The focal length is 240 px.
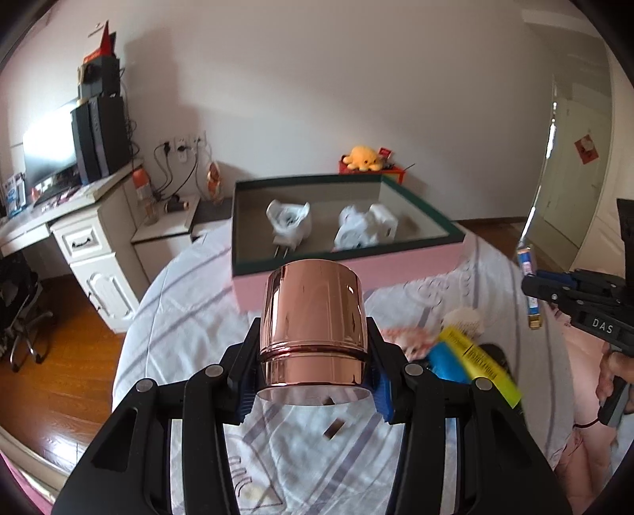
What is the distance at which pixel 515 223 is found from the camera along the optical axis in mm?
2165

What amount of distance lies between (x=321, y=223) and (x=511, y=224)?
2945mm

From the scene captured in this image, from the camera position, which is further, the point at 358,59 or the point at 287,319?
the point at 358,59

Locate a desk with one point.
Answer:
(79, 221)

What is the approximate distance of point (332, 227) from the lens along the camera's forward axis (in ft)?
1.206

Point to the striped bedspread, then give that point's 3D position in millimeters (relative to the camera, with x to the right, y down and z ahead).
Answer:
(190, 329), at (-119, 67, 212)

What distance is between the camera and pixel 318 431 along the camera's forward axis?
14.4 cm

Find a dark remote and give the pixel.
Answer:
(495, 356)

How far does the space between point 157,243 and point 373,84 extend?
1.384 metres

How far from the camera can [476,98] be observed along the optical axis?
120.7 centimetres

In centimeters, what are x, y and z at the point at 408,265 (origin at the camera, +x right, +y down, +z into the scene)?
(10.9, 0.5, 26.0)

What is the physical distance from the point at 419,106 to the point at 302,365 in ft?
5.471

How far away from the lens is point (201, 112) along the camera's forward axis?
3.160ft

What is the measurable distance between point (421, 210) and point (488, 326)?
20.3cm

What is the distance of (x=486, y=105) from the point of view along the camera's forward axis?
1.254 m

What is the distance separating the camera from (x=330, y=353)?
7.6 cm

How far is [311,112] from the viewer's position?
111.8 cm

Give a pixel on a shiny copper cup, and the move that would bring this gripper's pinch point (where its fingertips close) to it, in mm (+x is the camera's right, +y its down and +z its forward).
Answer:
(313, 321), offset (1, -14, -48)

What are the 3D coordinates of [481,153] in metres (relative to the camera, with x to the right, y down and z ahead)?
(1.401, -0.889, 1.505)

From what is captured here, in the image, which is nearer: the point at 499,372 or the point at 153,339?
the point at 499,372

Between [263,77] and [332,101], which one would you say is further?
[332,101]
